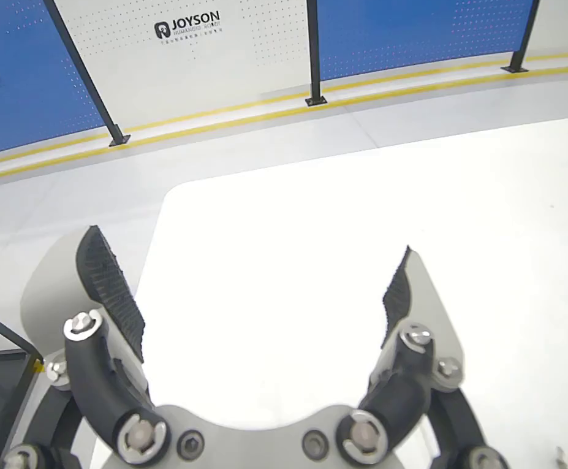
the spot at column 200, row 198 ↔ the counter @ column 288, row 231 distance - 13.0 cm.
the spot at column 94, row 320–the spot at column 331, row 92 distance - 228.9 cm.
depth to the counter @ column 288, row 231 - 30.2 cm.
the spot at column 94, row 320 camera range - 8.0 cm.
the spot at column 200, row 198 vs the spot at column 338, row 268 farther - The spot at column 200, row 198.
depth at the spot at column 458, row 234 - 27.9 cm.
